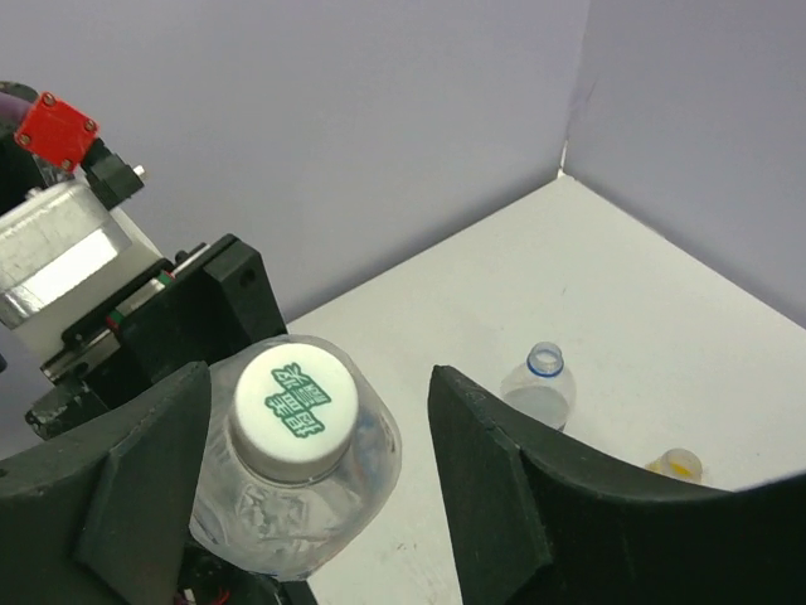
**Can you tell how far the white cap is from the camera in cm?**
It's roughly 15.3 cm from the lens.

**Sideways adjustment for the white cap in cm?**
Roughly 0.7 cm to the left for the white cap.

